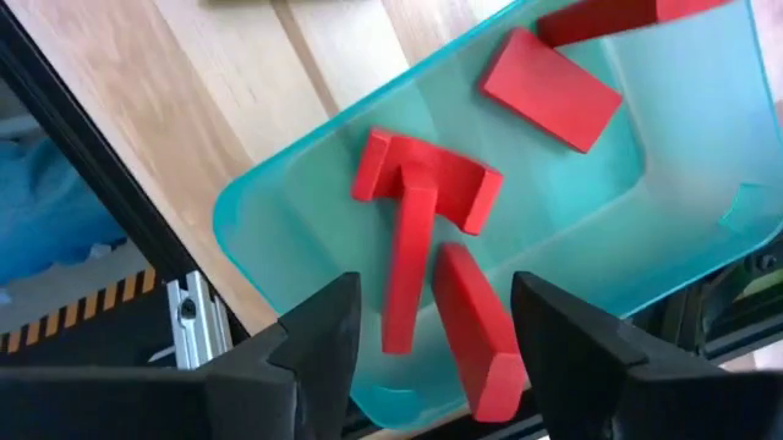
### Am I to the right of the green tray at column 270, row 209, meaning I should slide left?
yes

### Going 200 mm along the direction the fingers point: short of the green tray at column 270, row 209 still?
no

